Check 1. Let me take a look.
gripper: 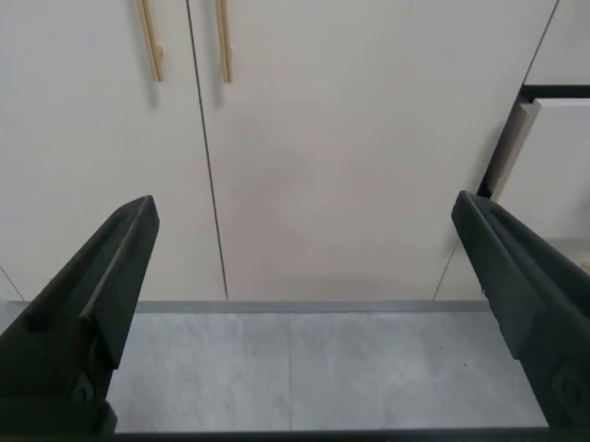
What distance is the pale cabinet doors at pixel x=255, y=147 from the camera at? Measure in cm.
Looks like 53.4 centimeters.
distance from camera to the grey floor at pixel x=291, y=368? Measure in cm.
76.5 centimeters from the camera.
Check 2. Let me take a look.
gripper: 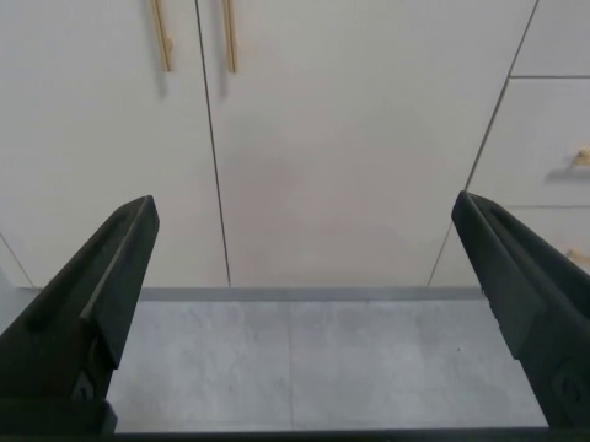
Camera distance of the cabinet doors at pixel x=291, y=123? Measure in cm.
It's 55.7 centimeters away.
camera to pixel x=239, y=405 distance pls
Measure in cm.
Maybe 73.2 centimeters.
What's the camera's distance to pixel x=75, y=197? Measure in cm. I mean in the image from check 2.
Roughly 63.5 centimeters.
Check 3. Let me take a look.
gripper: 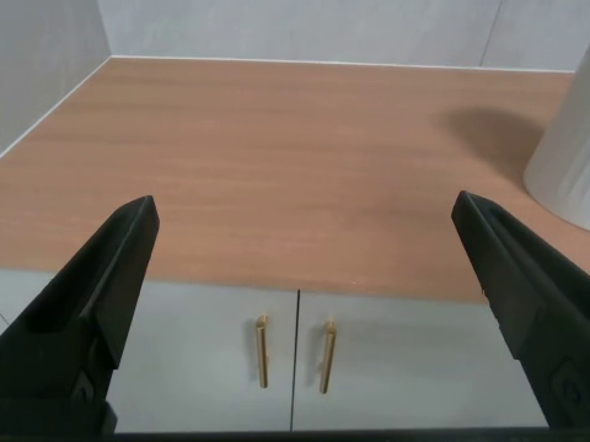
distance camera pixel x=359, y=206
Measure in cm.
Somewhere near 46.3 centimeters.
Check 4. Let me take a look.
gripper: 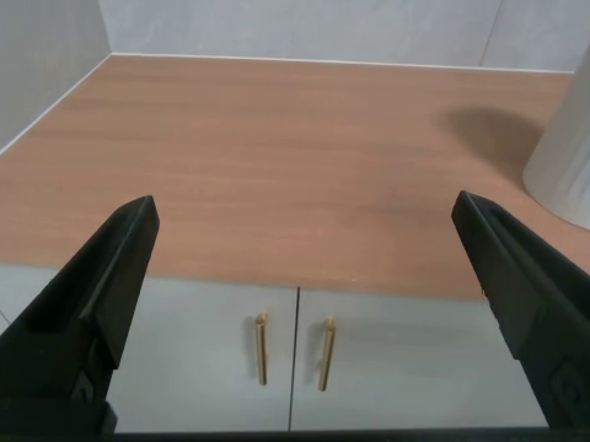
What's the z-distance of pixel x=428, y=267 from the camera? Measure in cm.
Pixel x=428, y=267 sits about 39.7 centimeters away.
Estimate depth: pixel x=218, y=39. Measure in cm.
Estimated at 80.2 centimeters.
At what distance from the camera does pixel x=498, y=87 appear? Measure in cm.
Approximately 73.1 centimeters.
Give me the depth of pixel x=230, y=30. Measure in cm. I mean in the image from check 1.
That's 42.6 centimeters.
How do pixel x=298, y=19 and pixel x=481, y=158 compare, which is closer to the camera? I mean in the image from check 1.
Pixel x=298, y=19 is closest.
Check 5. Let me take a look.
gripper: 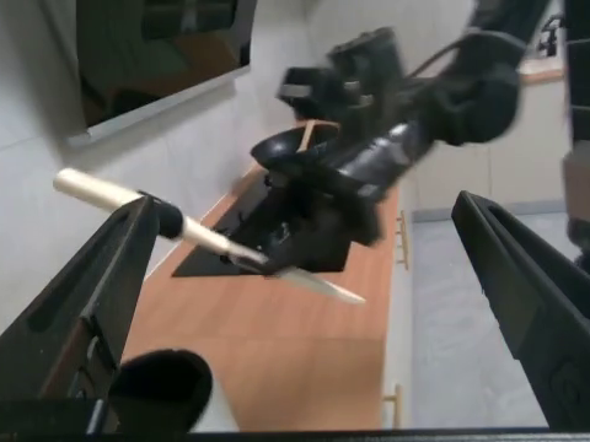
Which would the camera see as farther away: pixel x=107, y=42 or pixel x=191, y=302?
Farther: pixel x=191, y=302
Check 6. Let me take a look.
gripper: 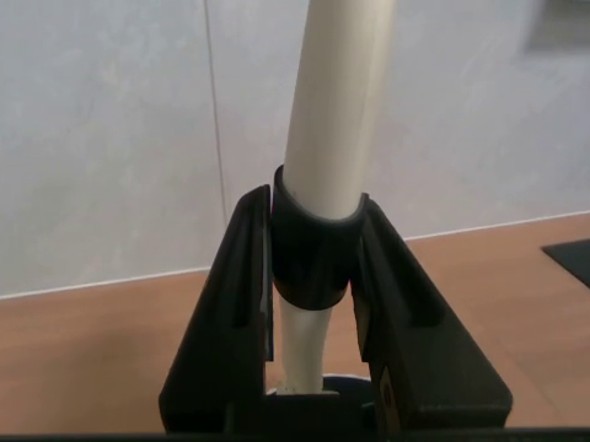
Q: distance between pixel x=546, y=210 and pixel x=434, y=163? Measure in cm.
About 28.1 centimeters, straight-line.
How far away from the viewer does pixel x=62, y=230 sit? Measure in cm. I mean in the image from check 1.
I'd estimate 63.4 centimeters.
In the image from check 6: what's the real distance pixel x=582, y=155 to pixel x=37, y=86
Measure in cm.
They're about 78.8 centimeters apart.
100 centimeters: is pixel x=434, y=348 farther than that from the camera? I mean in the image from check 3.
no
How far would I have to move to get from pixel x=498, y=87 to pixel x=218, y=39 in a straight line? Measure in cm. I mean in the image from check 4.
Somewhere around 53.6 centimeters.
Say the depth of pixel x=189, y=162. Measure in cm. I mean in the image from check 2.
Close to 59.4 centimeters.
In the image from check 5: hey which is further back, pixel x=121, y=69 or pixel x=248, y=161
Pixel x=248, y=161.
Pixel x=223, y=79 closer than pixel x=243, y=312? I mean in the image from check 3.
no
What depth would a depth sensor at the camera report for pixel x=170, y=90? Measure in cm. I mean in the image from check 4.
It's roughly 68.3 centimeters from the lens.
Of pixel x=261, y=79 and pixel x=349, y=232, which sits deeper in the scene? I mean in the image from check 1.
Pixel x=349, y=232 is further away.
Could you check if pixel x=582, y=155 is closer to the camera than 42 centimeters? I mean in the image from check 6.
no
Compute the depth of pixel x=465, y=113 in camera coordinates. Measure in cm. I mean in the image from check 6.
Roughly 56.9 centimeters.
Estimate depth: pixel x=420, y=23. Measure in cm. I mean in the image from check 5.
Depth: 211.1 centimeters.
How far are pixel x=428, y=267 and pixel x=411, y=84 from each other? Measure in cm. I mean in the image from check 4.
Roughly 45.1 centimeters in a straight line.
